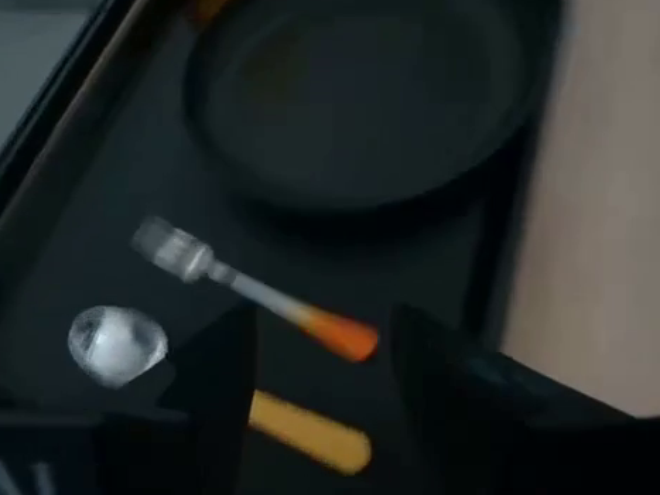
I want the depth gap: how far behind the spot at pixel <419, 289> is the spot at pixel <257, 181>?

5.2 cm

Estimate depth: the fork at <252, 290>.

29.9 cm

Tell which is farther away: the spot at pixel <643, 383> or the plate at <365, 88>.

the plate at <365, 88>

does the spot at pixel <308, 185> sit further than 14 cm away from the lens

yes

